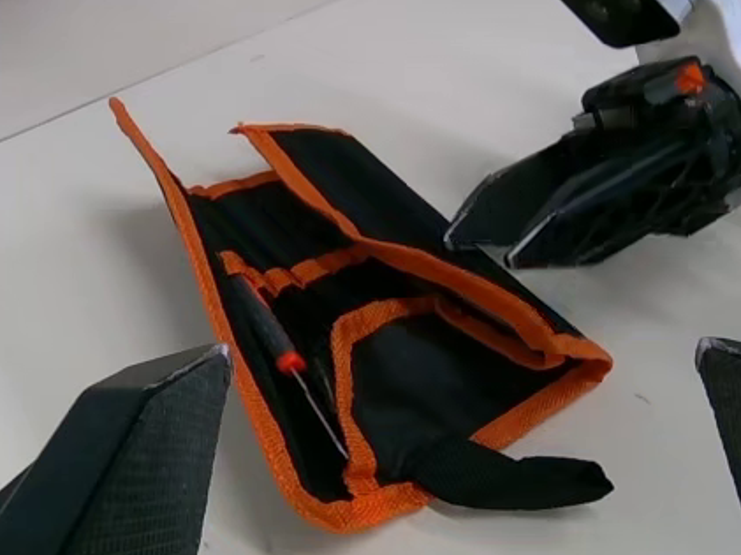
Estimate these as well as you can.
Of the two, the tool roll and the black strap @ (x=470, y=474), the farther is the tool roll.
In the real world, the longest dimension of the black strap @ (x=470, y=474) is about 5.8 centimetres.
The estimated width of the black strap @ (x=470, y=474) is 1.5 centimetres.
